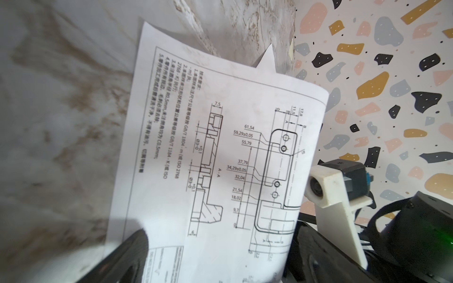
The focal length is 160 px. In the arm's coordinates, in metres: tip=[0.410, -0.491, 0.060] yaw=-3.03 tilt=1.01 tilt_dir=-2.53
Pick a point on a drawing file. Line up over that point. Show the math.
Drawing file: pixel (220, 147)
Going straight down, the gripper lands at: (196, 229)
Offset right in the picture ≈ 0.015 m
Offset up in the picture ≈ 0.052 m
Picture right, in the arm's axes = (cos(yaw), sin(yaw)) = (cos(-3.03), sin(-3.03)) = (-0.994, -0.111)
Picture up, in the arm's axes = (-sin(yaw), cos(yaw)) = (0.111, -0.994)
Move = offset right × picture right + offset up × picture up = 0.015 × (-0.994, -0.111) + 0.052 × (0.111, -0.994) = (-0.009, -0.053) m
Target = tip + move = (0.410, -0.491) + (-0.009, -0.053) = (0.401, -0.544) m
Distance to move = √((-0.009)² + (-0.053)²) = 0.054 m
Already lined up (within 0.02 m)? 0.054 ≥ 0.02, so no
